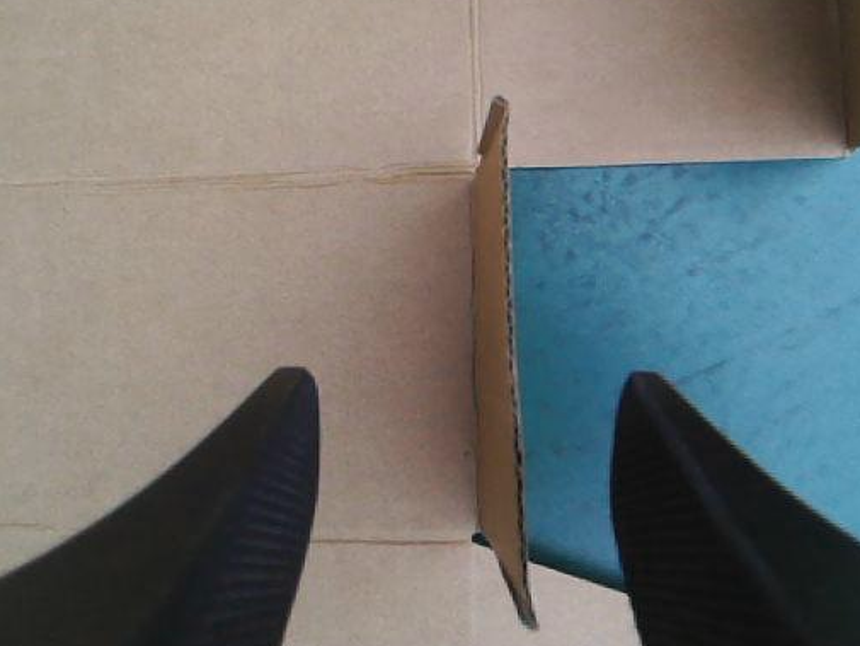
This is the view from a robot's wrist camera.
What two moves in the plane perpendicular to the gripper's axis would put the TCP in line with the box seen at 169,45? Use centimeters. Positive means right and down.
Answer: -8.8, -3.0
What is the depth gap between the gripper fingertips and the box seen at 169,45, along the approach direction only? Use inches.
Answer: 6.0
